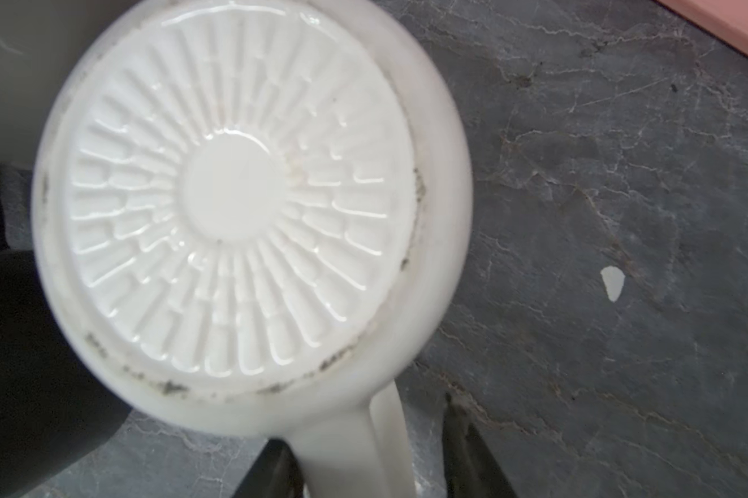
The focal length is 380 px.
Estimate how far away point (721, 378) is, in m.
0.143
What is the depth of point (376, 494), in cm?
7.7
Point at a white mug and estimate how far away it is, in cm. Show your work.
Position in the image: (253, 189)
Edge pixels: (33, 224), (454, 288)
Span in the image = sqrt((454 - 33)^2 + (288 - 224)^2) = 426 px
Physical span: about 8.1 cm
Distance from the camera = focal length * physical span / span in the image = 380 * 8.1 / 426 = 7.2 cm
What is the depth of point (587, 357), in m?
0.147
